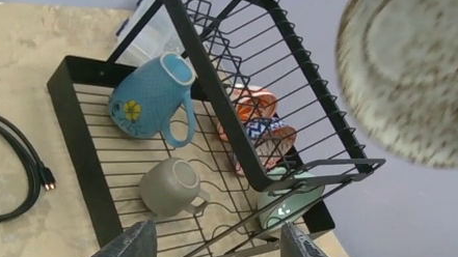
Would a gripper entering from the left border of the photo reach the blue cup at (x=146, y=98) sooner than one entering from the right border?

yes

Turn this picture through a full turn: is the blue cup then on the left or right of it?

left

